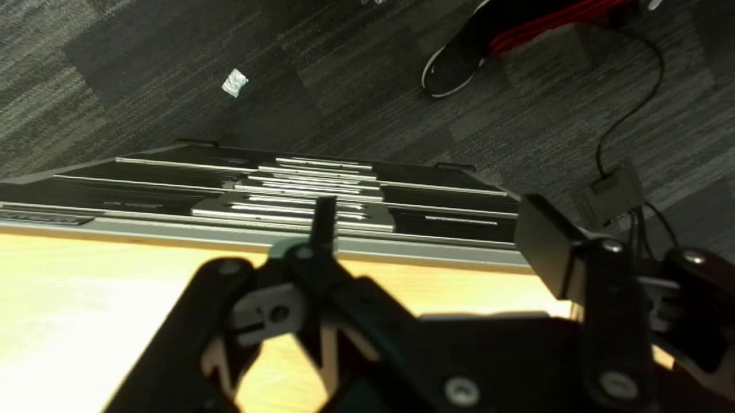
will need to grip the shoe located at (455, 62), how wide is it
Answer in cm. Roughly is fine. Just the number.
12
The length of the shoe located at (455, 62) is what in cm? Roughly is fine. Just the number.
17
How far from the camera would you say the shoe located at (455, 62) is in cm? Roughly is fine. Just the number.
112
